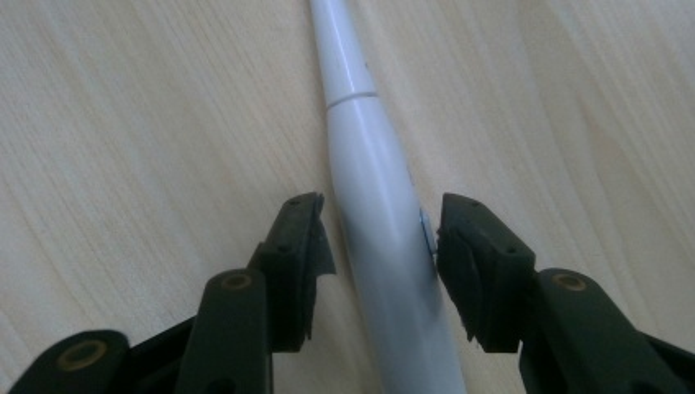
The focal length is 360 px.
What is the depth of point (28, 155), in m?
0.114
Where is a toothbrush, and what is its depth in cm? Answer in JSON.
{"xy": [384, 225], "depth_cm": 8.8}
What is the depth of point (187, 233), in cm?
11.9
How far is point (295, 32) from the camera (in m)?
0.119
